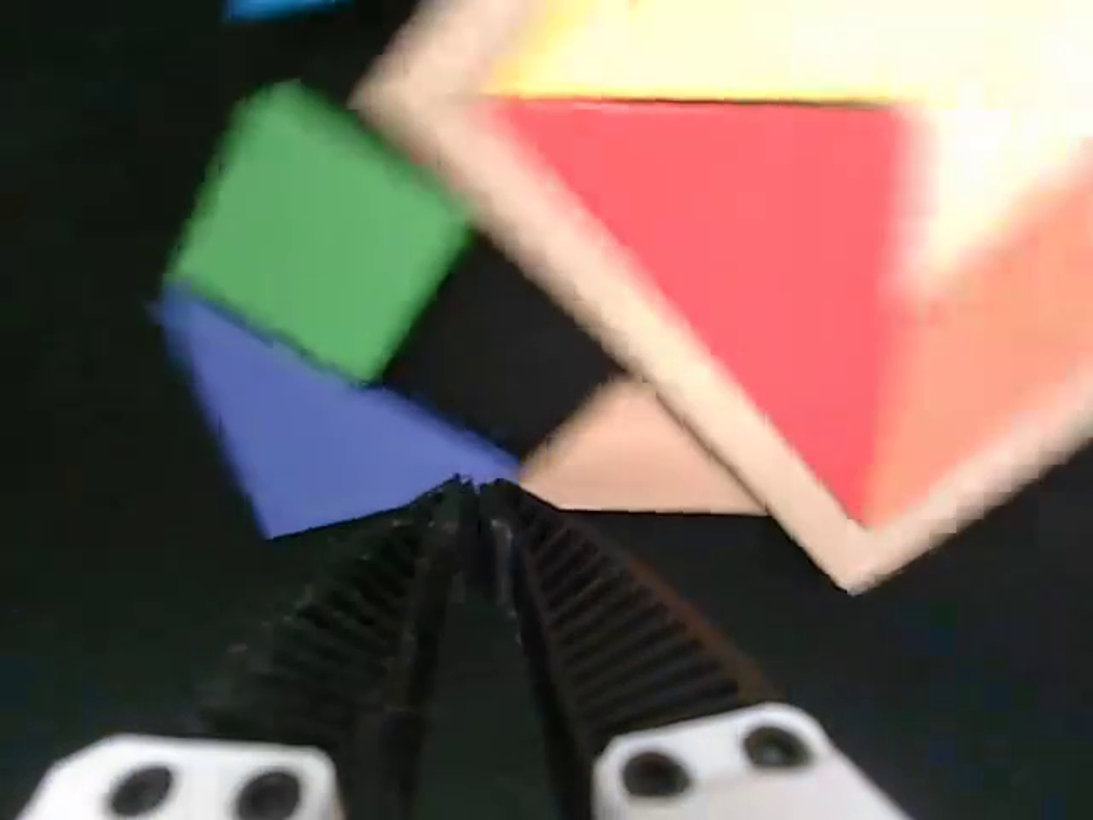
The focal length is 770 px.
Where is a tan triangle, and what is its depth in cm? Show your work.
Pixel: (632, 463)
Endpoints: (642, 509), (646, 384)
Size in pixels = sqrt((646 - 642)**2 + (509 - 384)**2) = 125 px
Physical size ~ 2.4 cm
Depth = focal length * physical size / size in pixels = 770 * 2.4 / 125 = 14.8 cm
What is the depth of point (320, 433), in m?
0.14
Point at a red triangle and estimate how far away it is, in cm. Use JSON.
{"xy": [718, 255], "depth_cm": 12.6}
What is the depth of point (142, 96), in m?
0.12
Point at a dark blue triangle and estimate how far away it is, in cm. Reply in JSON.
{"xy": [323, 434], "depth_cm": 13.6}
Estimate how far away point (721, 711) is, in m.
0.08
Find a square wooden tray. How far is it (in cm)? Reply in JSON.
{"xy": [564, 248], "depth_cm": 12.6}
